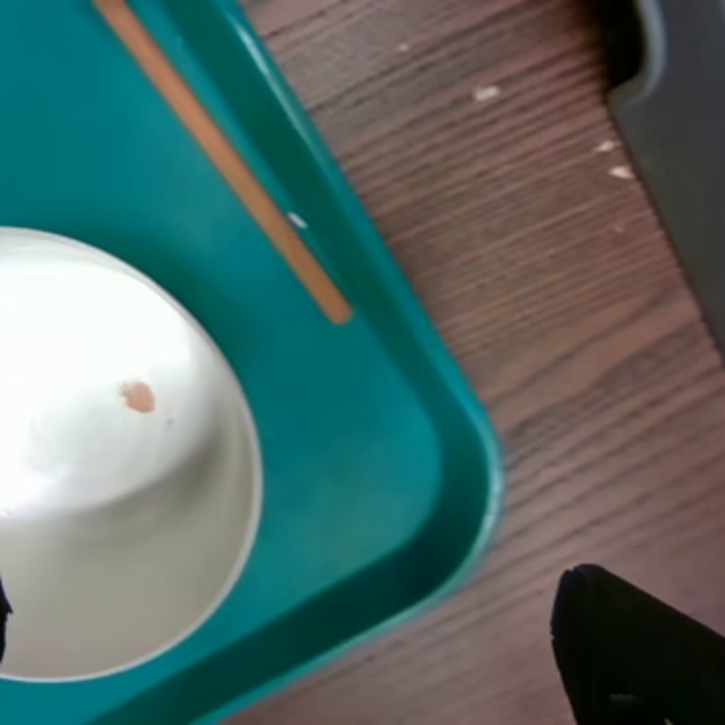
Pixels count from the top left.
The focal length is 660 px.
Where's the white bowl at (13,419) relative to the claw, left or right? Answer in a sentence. The answer is left.
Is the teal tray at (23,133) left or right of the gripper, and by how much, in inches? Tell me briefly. Around 3in left.
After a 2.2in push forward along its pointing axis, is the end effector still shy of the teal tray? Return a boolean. true
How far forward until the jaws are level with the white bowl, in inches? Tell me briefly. Close to 4in.
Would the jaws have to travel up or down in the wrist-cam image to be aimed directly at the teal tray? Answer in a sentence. The gripper should go up.
